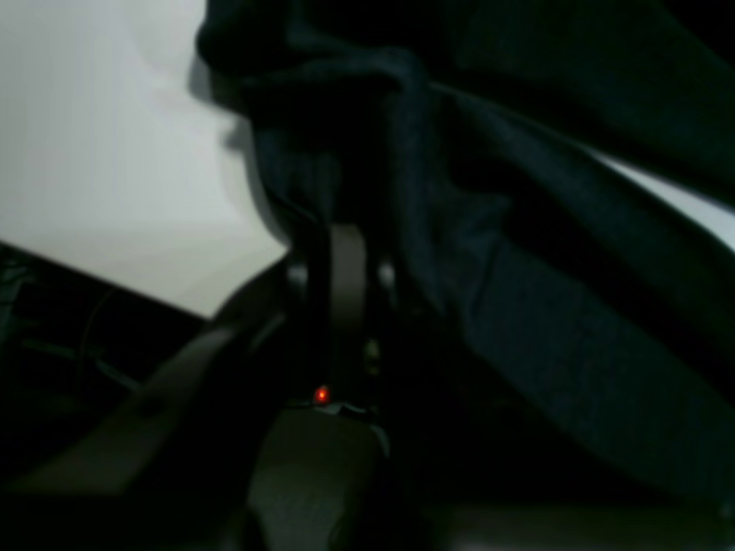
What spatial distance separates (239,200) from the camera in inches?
4.39

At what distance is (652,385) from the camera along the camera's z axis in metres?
0.127

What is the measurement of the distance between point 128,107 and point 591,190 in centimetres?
13.0

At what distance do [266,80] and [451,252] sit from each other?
6.7cm

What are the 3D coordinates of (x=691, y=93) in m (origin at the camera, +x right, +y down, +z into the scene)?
(0.092, -0.052, 0.127)

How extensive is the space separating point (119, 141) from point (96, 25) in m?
0.033

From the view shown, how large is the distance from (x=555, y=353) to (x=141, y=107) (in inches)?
5.26

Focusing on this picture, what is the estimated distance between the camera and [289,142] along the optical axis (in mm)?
110

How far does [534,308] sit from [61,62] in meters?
0.147

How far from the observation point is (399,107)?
0.107 meters

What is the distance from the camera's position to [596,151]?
0.130m

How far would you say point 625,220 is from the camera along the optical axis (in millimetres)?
124

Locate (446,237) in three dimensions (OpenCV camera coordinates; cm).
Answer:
(2.1, -1.0, 11.6)

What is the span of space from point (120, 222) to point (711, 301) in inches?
6.56

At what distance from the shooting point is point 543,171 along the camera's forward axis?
0.119 meters

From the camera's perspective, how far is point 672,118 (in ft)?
0.419

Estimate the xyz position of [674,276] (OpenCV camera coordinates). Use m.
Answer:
(0.086, 0.000, 0.125)

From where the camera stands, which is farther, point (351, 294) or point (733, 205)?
point (733, 205)

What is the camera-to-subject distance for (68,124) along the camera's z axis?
0.105m
